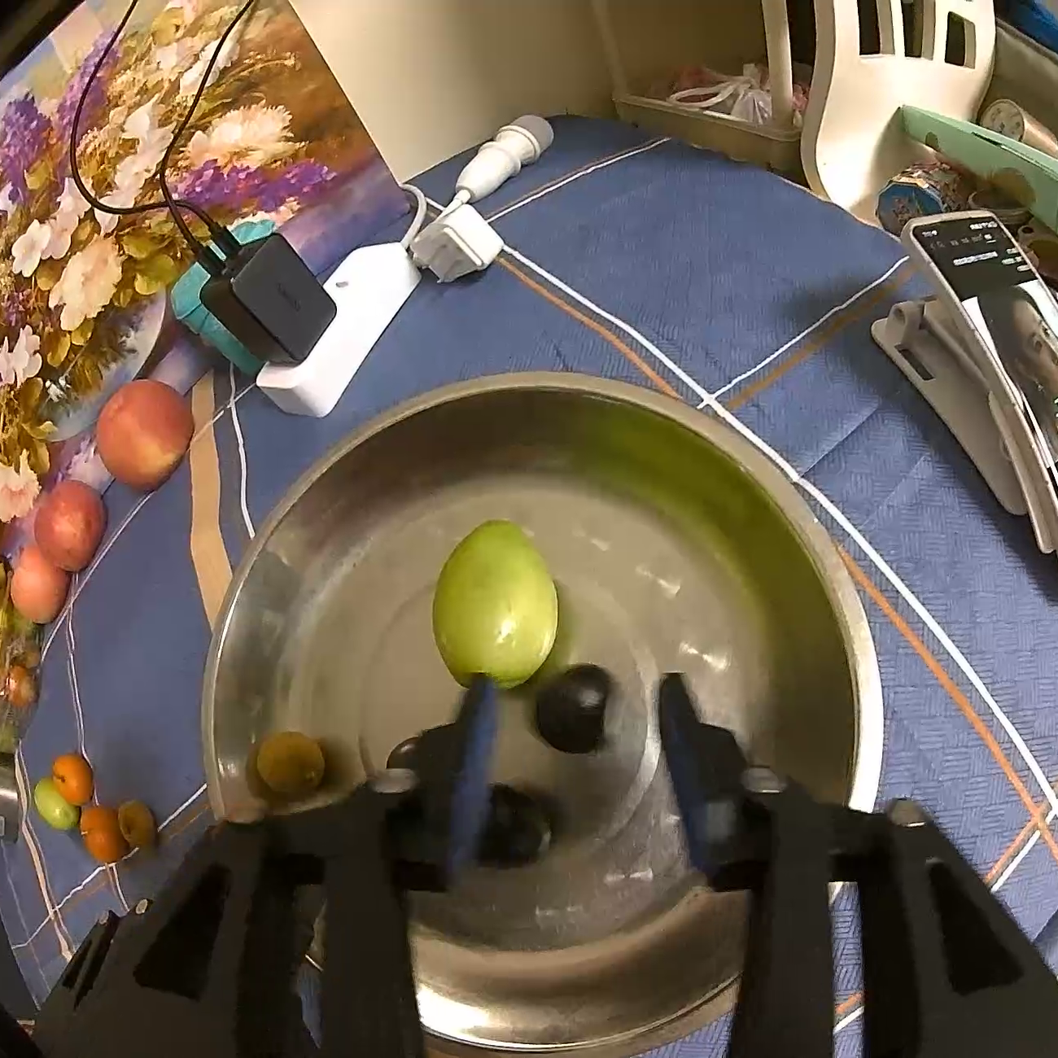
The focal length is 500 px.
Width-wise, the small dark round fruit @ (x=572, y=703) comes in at 2.1 centimetres.
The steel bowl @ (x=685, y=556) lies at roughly 16.8 centimetres from the camera.
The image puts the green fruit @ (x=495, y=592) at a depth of 14.3 centimetres.
